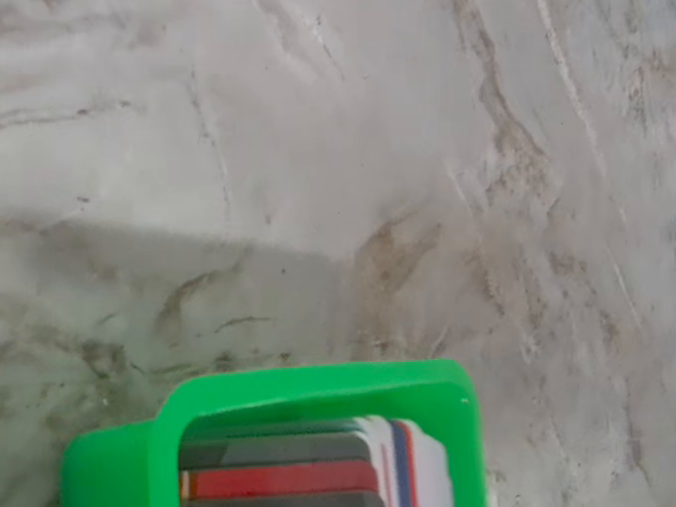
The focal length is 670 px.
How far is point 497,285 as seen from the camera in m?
0.289

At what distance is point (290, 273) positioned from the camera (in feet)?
0.606

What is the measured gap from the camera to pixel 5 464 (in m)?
0.107

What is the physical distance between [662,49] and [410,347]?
39.6cm

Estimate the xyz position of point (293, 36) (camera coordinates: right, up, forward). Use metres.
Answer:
(-0.015, 0.057, 0.201)

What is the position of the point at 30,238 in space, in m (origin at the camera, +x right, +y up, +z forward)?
(-0.058, 0.003, 0.119)

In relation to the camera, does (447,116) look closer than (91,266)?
No

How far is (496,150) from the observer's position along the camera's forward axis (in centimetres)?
30.4

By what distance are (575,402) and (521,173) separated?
9.8cm

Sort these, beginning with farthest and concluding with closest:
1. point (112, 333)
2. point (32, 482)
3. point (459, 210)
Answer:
point (459, 210) > point (112, 333) > point (32, 482)

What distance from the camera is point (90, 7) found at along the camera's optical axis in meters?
0.141

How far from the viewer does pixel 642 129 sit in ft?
1.587

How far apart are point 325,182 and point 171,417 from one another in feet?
0.386

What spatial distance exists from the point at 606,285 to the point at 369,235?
209mm

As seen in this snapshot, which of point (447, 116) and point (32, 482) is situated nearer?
point (32, 482)

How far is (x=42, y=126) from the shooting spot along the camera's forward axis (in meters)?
0.125

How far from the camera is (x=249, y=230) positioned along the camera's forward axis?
0.173 metres

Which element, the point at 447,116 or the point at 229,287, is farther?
the point at 447,116

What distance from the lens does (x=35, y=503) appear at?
0.364ft

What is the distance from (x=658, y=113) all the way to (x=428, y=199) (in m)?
0.312

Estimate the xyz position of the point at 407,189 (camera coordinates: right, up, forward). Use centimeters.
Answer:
(1.9, 1.8, 24.2)

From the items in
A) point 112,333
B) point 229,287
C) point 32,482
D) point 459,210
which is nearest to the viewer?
point 32,482

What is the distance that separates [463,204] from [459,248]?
0.017m
